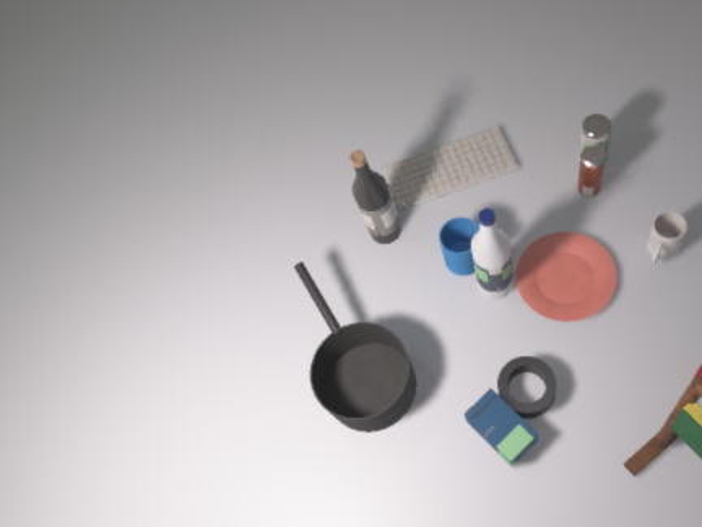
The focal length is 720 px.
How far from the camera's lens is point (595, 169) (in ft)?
4.909

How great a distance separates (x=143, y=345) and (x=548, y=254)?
93.5 centimetres

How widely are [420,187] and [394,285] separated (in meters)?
0.248

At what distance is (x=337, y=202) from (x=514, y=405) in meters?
0.657

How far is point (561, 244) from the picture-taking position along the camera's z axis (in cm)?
155.2

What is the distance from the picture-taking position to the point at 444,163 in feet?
5.598

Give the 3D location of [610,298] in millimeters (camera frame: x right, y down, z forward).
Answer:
(541, 73, 1468)

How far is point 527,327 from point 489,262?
205mm

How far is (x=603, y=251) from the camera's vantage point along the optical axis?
1517 mm

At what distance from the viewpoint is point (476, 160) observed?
169.3cm

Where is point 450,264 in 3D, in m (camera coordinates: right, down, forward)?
(0.218, 0.002, 1.554)

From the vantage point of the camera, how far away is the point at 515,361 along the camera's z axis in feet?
4.669

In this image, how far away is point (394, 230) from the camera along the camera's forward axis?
162.7 centimetres

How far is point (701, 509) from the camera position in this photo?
4.163ft

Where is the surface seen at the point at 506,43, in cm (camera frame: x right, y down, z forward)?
(40.3, -57.1, 184.7)

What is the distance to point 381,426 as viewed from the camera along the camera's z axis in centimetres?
145.3

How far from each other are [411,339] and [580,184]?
50.9cm
